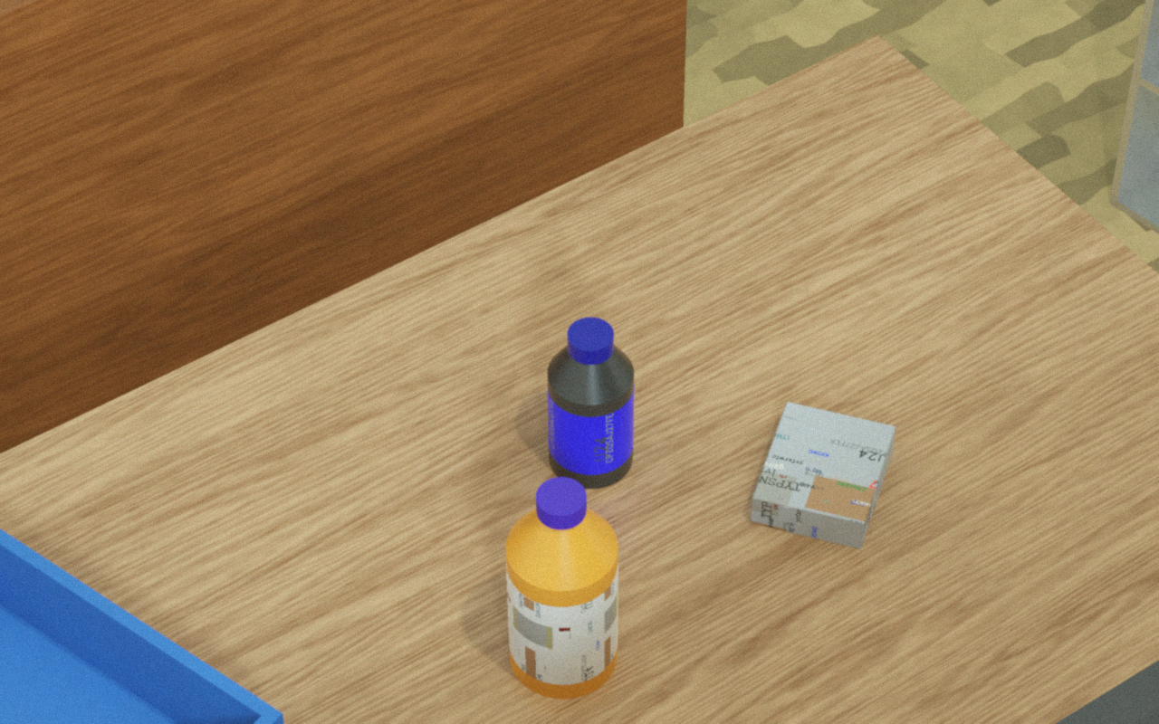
Prompt: Let's figure out how wide the bottle @ (590,406) is. (in feet)
Response: 0.2ft

Prompt: How about the box, does it exceed 0.51ft across? Write 1 for yes and 0 for no.
Response: 0

Prompt: In three-dimensional space, how far apart are the box @ (823,475) and the bottle @ (590,406) (feet)?
Response: 0.5ft

